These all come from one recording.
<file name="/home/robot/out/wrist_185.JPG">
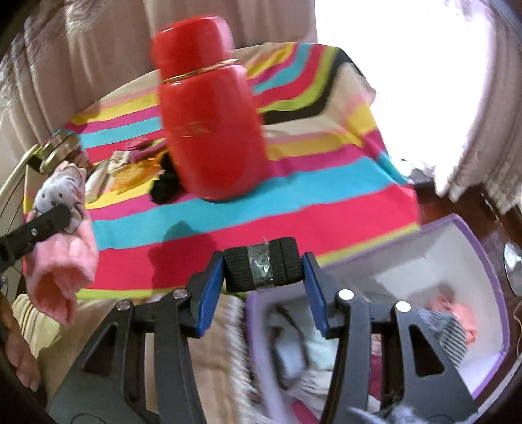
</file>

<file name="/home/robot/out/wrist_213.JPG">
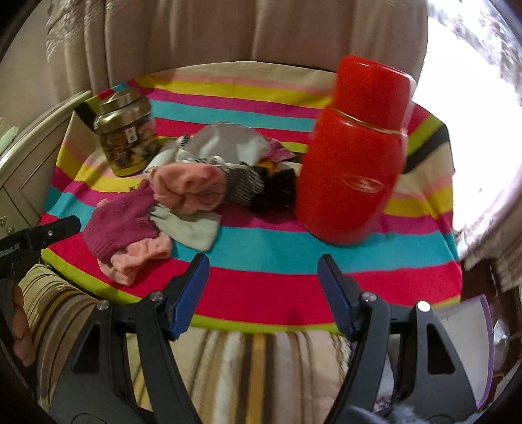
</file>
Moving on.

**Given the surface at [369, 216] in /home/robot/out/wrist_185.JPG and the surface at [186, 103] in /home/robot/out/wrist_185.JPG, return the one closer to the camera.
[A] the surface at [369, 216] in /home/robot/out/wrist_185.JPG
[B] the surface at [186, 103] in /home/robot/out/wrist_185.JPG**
B

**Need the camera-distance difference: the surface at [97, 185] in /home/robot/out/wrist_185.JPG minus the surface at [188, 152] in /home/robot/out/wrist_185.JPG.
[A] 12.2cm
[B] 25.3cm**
A

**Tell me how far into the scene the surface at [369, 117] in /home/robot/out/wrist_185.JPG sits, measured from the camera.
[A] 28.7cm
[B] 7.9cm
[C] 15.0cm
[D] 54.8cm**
A

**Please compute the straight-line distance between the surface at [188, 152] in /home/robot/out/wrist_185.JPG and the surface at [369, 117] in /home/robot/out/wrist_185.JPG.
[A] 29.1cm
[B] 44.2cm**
A

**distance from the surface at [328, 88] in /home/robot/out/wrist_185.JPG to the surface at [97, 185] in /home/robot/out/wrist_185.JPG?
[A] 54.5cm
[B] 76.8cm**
A

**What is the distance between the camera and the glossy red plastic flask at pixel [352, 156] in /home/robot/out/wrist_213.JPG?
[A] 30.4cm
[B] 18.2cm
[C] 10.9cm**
B

